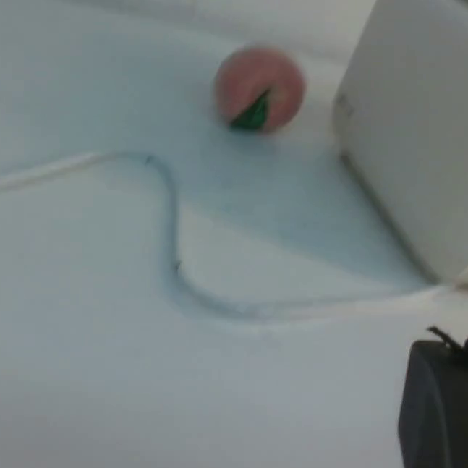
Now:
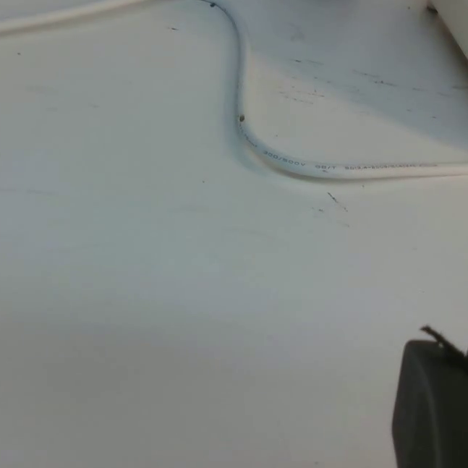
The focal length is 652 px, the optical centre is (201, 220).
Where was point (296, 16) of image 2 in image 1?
[225, 167]
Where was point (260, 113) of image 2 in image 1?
[195, 260]
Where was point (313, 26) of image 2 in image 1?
[241, 175]
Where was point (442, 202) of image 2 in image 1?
[365, 336]
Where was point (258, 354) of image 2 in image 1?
out of view
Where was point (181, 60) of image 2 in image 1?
[120, 214]
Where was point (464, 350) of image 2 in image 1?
on the gripper
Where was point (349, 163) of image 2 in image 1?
[279, 303]
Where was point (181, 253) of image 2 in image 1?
[122, 404]
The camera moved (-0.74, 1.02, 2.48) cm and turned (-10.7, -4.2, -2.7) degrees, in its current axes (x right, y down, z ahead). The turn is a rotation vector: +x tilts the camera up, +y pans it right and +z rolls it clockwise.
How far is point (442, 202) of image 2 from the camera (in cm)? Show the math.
Match in image 1: (365, 336)
Lens distortion: small
Corrected for the turn = (365, 336) rotated by (10.7, 4.2, 2.7) degrees = (411, 223)
Parallax in x = 411 - 442 = -31 px
Pixels from centre = 411 - 201 = 210 px
Depth = (focal length × move right - pixels from centre × move ahead) / parallax = (652 × (-0.74) - 210 × 2.48) / (-31) = (-482.48 - 520.8) / (-31) = -1003.28 / (-31) = 32.4 cm
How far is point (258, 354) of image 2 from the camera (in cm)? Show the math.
Match in image 1: out of view, so can't triangulate
Depth by eye ≈ 23.6 cm
